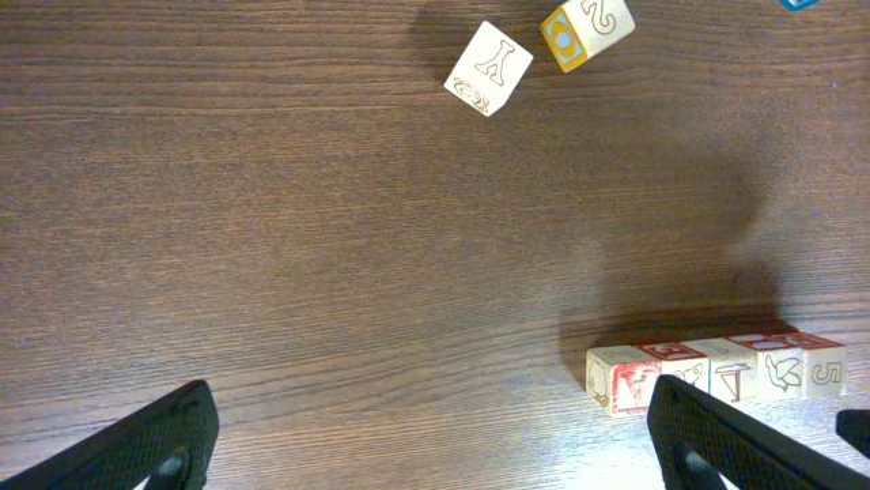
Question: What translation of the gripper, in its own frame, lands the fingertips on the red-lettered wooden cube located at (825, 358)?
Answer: Right: 23.1 cm, down: 10.2 cm, forward: 13.3 cm

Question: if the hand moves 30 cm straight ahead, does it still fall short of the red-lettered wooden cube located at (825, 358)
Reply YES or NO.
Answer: NO

